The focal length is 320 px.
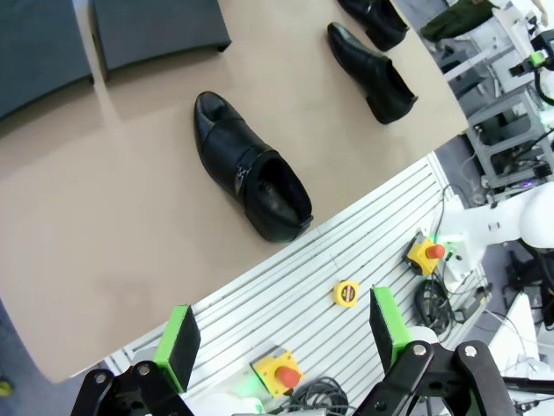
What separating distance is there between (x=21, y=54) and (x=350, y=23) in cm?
73.5

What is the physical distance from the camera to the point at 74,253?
0.392m

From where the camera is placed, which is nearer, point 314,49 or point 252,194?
point 252,194

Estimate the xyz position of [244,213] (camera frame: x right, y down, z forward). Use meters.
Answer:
(-0.049, 0.008, 0.483)

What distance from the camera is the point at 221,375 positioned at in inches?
22.46

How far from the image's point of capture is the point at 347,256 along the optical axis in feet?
2.436

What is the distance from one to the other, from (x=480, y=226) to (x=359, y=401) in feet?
1.836

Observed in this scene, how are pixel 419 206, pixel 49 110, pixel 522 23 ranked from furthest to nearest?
pixel 522 23 > pixel 419 206 > pixel 49 110

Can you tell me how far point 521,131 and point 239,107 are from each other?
267.5 cm

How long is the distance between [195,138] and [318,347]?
509 millimetres

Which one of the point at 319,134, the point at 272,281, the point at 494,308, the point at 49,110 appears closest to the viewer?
the point at 49,110

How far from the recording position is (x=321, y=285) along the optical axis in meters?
0.699

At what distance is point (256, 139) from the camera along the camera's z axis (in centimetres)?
46.5

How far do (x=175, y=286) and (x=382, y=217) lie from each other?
56.8 centimetres

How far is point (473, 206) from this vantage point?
232.5 cm

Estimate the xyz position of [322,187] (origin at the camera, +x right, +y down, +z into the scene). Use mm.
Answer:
(83, -37, 582)

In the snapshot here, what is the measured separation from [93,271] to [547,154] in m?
2.596

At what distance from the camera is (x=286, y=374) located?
531 mm

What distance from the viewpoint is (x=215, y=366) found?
0.571m

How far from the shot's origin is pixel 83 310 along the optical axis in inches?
15.02

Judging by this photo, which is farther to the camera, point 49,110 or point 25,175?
point 49,110

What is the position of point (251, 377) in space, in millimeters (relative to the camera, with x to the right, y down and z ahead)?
(-51, 346, 590)

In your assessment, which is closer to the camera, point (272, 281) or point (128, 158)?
point (128, 158)
